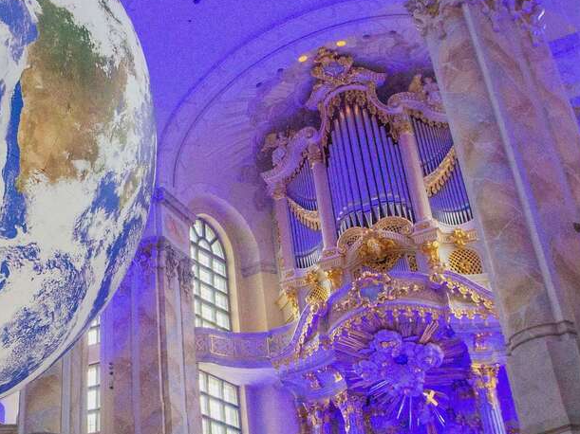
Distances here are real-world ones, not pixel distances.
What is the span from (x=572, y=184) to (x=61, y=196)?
35.2 ft

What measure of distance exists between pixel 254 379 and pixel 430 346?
4734 millimetres

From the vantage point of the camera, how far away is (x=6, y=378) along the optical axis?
3.77 m

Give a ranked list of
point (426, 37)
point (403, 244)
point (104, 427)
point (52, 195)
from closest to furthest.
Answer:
1. point (52, 195)
2. point (426, 37)
3. point (104, 427)
4. point (403, 244)

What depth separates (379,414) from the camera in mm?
22330

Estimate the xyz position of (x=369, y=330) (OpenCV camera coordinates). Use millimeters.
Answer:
(1645, 2633, 21413)

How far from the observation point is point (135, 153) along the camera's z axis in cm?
396

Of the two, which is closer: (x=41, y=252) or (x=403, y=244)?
(x=41, y=252)

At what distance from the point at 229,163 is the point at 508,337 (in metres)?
14.9

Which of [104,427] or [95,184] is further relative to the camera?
[104,427]

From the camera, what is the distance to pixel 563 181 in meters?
12.9

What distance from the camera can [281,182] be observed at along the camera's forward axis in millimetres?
25520

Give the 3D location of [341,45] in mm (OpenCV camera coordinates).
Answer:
(1174, -4619, 24190)

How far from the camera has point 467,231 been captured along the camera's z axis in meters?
22.4

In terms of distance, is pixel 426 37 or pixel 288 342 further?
pixel 288 342

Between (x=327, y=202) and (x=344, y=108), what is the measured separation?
2.67 m

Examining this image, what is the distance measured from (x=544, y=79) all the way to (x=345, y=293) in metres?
9.03

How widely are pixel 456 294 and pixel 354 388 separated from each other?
3.37 metres

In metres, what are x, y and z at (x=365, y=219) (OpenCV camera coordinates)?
(1.72, 0.05, 23.36)

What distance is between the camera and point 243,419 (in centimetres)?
2328

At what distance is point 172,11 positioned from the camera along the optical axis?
2090 centimetres

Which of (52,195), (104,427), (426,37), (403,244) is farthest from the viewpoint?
(403,244)

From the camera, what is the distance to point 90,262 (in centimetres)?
376
